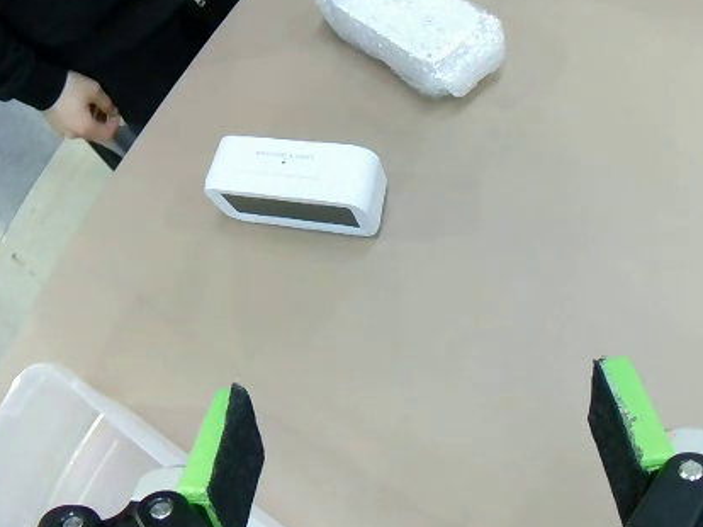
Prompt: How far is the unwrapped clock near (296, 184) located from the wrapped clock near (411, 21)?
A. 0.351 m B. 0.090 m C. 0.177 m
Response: C

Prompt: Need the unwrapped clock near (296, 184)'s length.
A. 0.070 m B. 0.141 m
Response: B

